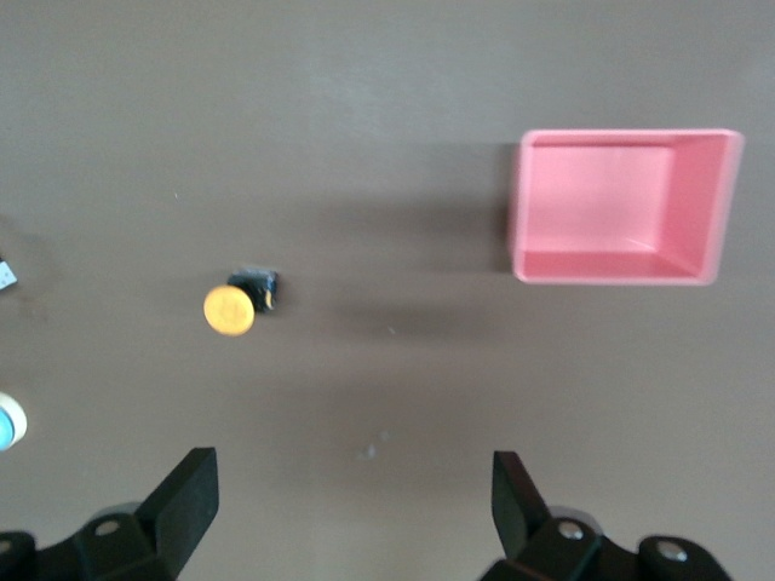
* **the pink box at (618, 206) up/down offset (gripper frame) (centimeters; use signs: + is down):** -11
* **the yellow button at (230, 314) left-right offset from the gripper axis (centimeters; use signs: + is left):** +11
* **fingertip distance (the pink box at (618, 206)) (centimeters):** 34
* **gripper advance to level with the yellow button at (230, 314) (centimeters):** 20
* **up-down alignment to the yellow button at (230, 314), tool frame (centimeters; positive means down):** -2
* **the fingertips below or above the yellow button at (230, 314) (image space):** below
